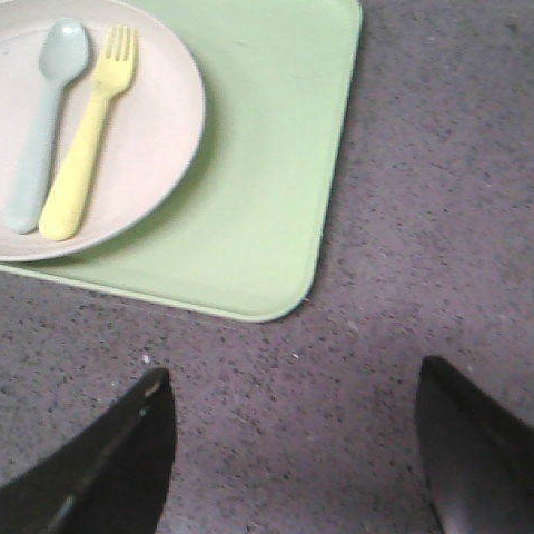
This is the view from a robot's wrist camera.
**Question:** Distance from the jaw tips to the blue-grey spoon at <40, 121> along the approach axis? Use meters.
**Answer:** Looks like 0.258m.

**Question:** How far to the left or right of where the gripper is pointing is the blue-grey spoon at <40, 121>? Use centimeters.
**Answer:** I'd say 16.5cm left.

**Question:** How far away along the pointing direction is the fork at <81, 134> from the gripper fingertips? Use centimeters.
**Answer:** Around 25.4cm forward.

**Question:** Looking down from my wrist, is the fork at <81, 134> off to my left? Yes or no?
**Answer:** Yes.

